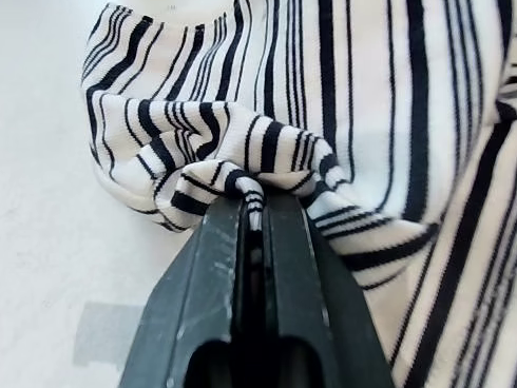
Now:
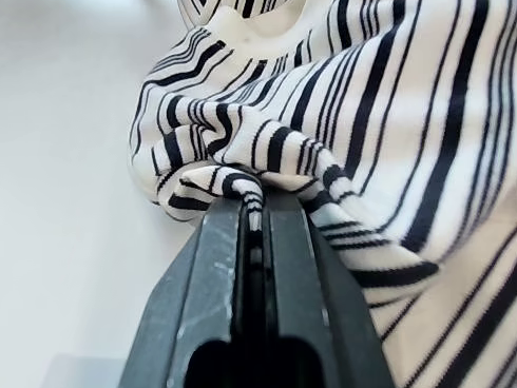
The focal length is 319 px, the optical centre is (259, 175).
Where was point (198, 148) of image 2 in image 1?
moved
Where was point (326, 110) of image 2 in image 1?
moved
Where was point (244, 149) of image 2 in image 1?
moved
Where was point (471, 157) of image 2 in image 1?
moved
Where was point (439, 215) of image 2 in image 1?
moved
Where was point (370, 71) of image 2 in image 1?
moved
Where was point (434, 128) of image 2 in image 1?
moved
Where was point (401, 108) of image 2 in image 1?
moved
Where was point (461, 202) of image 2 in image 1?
moved
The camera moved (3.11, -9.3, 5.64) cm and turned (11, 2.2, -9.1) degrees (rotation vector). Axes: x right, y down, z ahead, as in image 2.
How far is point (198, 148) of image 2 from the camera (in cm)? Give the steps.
In image 1: it moved, so can't triangulate
Estimated depth ≈ 10.6 cm
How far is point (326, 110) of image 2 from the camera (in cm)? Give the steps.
In image 1: it moved, so can't triangulate
Estimated depth ≈ 9.4 cm
